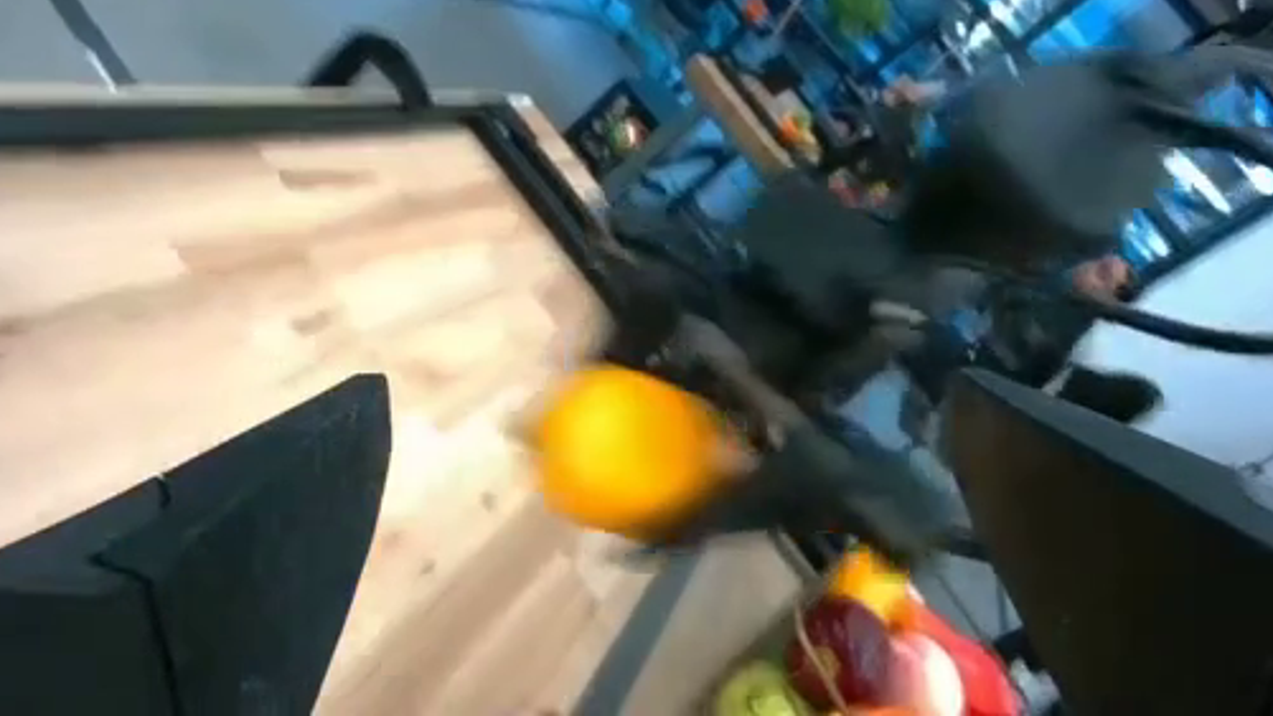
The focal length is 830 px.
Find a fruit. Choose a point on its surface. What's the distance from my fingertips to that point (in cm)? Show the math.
Where the fingertips would meet: pixel (669, 411), depth: about 11.0 cm
Fruit: pixel (847, 636), depth: about 51.3 cm
Ahead = object depth - fingertip depth = 51.3 - 11.0 = 40.3 cm
Right of the fingertips: about 14.9 cm
Down from the fingertips: about 21.2 cm
Distance = sqrt(ahead^2 + right^2 + down^2) = sqrt(40.3^2 + 14.9^2 + 21.2^2) = 47.9 cm
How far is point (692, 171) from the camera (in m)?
3.272
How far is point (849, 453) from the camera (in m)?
0.280
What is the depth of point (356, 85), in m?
0.744
